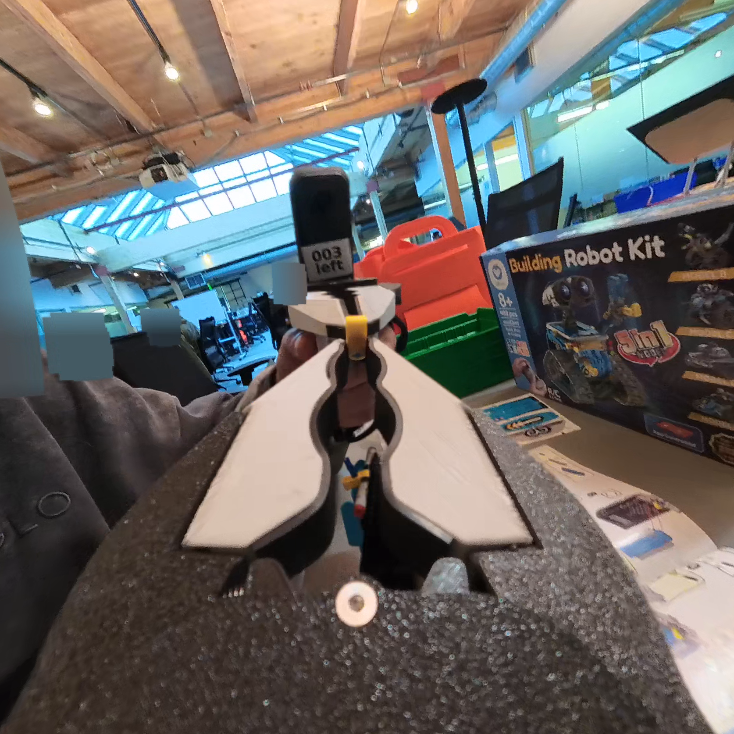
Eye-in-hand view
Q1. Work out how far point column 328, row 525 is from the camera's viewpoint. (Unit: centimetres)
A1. 7.5 centimetres.

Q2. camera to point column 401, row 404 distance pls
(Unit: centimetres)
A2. 9.8 centimetres.

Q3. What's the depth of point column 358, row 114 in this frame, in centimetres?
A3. 482.9 centimetres.

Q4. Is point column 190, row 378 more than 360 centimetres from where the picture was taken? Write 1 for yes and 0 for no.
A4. 0

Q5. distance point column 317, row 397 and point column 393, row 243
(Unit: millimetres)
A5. 724 millimetres.

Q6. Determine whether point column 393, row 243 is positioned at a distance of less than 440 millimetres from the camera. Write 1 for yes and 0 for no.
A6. 0

